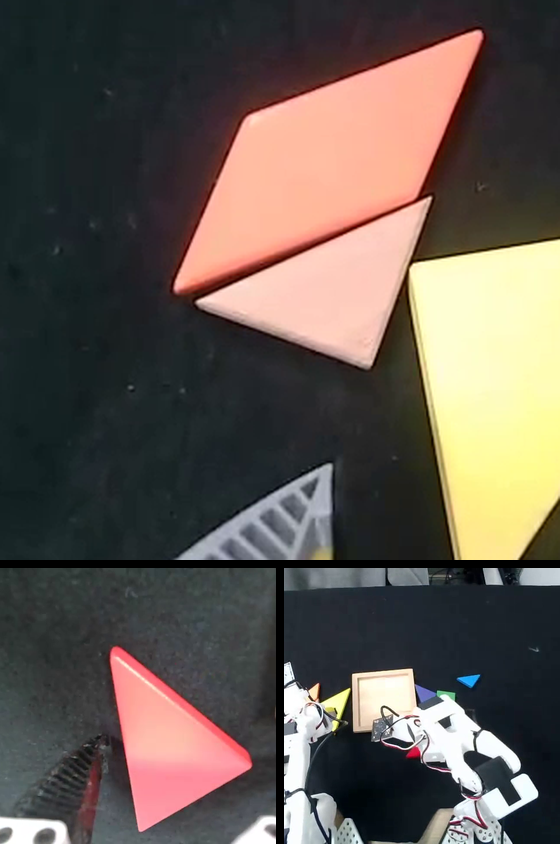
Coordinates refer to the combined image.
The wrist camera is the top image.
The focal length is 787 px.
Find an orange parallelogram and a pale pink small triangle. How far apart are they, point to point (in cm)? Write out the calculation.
Orange parallelogram: at (331, 157), depth ≈ 14.4 cm
Pale pink small triangle: at (333, 286), depth ≈ 14.4 cm
Gap across the image ≈ 2.4 cm
Depth gap = 14.4 - 14.4 = 0.0 cm
Distance = sqrt(gap across the image^2 + depth gap^2) = sqrt(2.4^2 + 0.0^2) = 2.4 cm
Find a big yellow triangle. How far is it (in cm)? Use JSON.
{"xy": [538, 363], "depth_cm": 14.8}
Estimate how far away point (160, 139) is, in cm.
14.9
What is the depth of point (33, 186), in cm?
14.7
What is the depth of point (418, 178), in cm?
14.6
